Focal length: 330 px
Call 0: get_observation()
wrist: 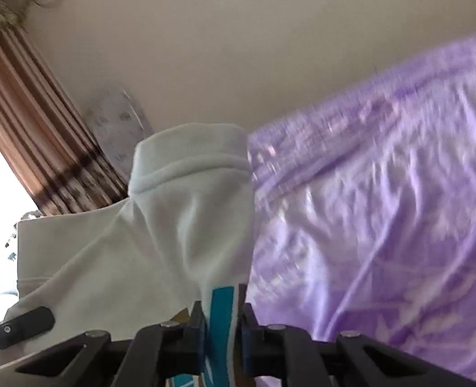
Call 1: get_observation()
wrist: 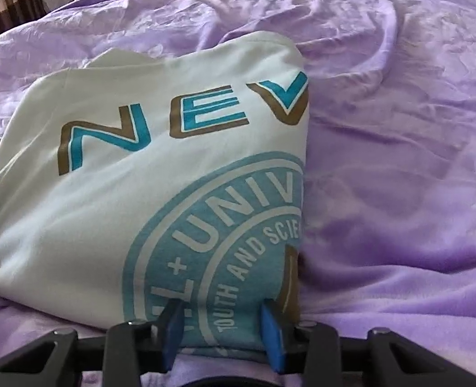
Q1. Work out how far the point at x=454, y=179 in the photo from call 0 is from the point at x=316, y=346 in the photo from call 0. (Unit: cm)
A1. 45.7 cm

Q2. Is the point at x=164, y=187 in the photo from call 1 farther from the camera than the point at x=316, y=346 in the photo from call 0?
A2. Yes

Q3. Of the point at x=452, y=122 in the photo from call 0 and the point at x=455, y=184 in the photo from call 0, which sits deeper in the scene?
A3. The point at x=452, y=122 in the photo from call 0

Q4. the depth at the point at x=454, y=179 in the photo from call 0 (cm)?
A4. 42.4 cm

